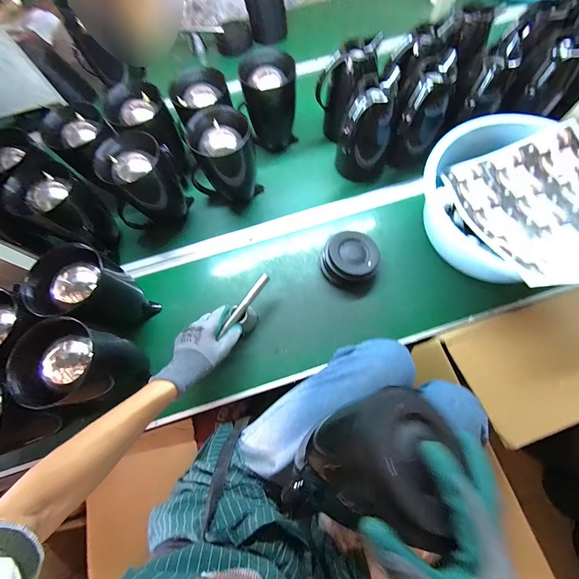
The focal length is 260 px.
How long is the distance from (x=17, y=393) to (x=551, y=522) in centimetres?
122.3

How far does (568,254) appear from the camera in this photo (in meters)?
0.47

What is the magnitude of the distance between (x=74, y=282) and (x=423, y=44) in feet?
2.89

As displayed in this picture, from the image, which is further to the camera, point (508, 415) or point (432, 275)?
point (432, 275)

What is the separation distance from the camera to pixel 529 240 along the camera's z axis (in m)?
0.50

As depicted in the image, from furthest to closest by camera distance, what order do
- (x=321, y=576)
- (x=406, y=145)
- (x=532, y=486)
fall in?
1. (x=532, y=486)
2. (x=406, y=145)
3. (x=321, y=576)

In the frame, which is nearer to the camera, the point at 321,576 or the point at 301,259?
the point at 321,576

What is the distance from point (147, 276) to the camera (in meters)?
0.60

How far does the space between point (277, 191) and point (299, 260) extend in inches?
8.74

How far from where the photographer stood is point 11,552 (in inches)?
8.01

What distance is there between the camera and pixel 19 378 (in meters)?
0.38

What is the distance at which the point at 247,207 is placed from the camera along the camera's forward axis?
0.71 metres

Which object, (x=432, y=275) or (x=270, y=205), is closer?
(x=432, y=275)

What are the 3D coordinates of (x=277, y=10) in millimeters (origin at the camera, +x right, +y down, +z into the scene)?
(-39, -903, 852)

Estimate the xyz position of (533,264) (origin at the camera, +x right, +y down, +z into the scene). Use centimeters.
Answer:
(42.3, -4.3, 45.6)

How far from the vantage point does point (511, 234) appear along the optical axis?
1.678 ft

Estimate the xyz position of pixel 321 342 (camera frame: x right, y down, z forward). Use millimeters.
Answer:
(72, 121, 597)

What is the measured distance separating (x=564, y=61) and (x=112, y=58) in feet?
3.69

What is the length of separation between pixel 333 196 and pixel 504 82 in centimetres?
42.5

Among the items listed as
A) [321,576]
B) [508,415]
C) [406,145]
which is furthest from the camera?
[406,145]

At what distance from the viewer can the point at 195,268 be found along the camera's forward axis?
2.060ft

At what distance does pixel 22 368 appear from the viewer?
1.250 ft

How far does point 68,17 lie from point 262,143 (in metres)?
0.57
